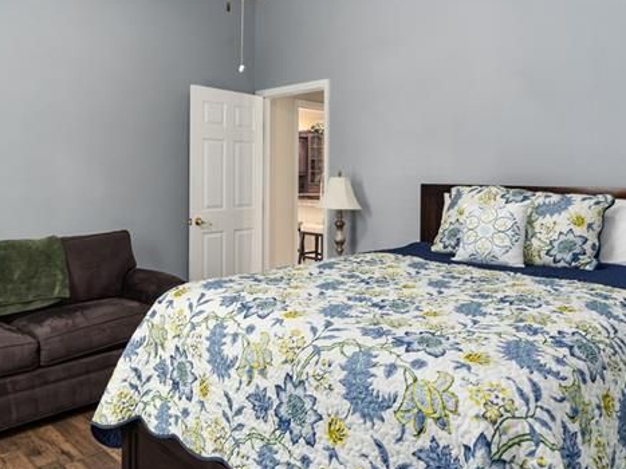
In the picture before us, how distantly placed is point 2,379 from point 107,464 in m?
0.71

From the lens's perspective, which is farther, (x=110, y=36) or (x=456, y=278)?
(x=110, y=36)

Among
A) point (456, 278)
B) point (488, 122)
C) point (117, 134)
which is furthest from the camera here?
point (117, 134)

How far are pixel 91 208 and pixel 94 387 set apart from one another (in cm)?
148

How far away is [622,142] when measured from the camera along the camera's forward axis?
304 cm

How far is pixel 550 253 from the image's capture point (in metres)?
2.76

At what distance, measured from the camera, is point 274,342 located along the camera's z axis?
1.72 m

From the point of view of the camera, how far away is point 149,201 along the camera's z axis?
454cm

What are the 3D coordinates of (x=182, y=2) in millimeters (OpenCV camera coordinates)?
(-1108, -1986, 4584)

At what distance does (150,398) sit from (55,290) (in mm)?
1778

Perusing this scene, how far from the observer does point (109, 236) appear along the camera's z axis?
3976 millimetres

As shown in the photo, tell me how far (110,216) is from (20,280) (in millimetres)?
999

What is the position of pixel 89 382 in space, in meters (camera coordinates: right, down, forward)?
(-1.24, 0.80, 3.23)

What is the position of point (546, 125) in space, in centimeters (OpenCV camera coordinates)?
(139, -67, 334)

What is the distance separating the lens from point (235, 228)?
5.01 meters

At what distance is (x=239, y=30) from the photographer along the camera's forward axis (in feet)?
16.7

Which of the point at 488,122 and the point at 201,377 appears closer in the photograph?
the point at 201,377

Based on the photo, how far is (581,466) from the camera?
53.5 inches

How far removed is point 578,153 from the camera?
321 centimetres

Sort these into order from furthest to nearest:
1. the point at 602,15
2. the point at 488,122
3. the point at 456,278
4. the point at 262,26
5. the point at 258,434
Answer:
1. the point at 262,26
2. the point at 488,122
3. the point at 602,15
4. the point at 456,278
5. the point at 258,434

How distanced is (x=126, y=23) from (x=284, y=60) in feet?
4.54

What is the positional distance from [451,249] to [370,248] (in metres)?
1.31

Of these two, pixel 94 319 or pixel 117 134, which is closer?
pixel 94 319
